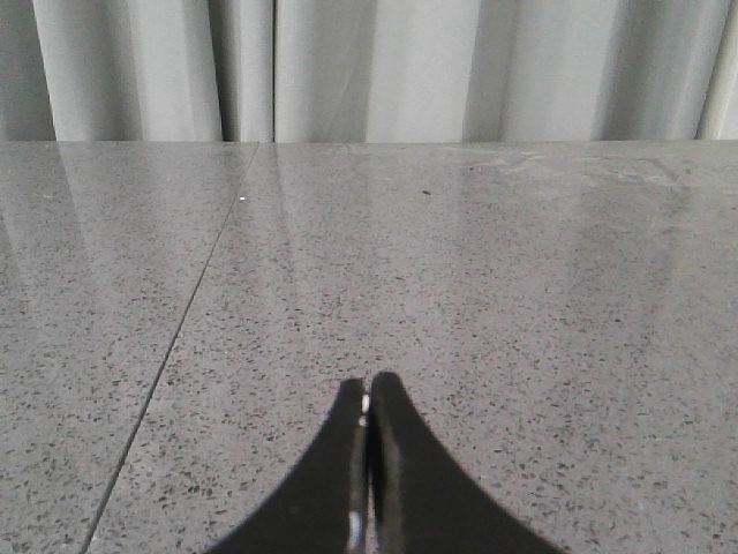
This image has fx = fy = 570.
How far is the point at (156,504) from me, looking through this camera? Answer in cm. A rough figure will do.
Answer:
20 centimetres
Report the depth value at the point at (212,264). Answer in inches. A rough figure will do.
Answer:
15 inches
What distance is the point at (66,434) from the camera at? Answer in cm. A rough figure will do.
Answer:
23 centimetres
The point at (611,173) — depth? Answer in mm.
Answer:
581 millimetres
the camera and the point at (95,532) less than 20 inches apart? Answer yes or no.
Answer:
Yes
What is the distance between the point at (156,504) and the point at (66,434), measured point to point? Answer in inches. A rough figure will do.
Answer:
2 inches
